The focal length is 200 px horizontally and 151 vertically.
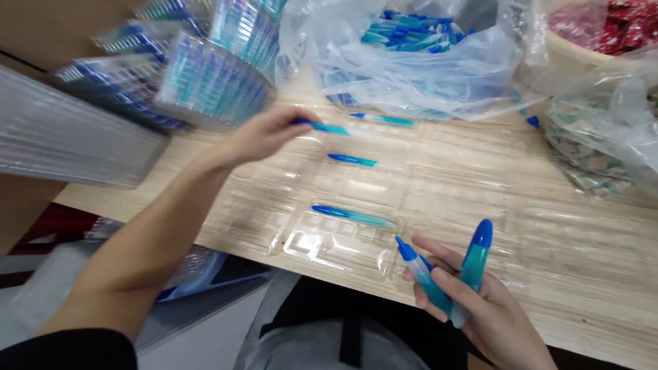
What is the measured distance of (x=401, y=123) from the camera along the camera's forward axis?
331mm

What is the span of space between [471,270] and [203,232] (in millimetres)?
366

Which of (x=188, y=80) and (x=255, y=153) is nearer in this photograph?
(x=255, y=153)

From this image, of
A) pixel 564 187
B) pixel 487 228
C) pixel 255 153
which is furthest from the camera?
pixel 564 187

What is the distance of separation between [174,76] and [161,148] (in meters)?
0.219

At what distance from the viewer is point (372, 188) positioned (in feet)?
1.035

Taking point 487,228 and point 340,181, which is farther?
point 340,181

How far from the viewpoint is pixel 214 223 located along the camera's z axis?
0.353 meters

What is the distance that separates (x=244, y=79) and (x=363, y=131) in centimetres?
24.4

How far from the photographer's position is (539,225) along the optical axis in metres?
0.245

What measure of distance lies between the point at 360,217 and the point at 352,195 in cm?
4.7

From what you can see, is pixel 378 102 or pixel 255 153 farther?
pixel 378 102

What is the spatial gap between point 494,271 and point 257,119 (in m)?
0.377

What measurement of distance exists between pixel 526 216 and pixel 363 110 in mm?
349

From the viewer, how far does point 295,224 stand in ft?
1.022

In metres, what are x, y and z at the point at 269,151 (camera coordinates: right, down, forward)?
(-0.066, -0.052, 0.235)

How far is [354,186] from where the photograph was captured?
32.2 cm

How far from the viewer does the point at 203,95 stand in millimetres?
323

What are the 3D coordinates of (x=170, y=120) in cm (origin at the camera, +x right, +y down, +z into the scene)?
(-29.2, -16.2, 40.4)

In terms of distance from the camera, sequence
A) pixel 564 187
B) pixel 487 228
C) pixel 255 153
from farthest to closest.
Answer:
pixel 564 187, pixel 255 153, pixel 487 228

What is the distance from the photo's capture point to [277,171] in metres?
0.371

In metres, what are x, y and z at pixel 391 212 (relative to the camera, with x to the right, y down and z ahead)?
(0.095, 0.055, 0.296)

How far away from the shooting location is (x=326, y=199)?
1.058ft
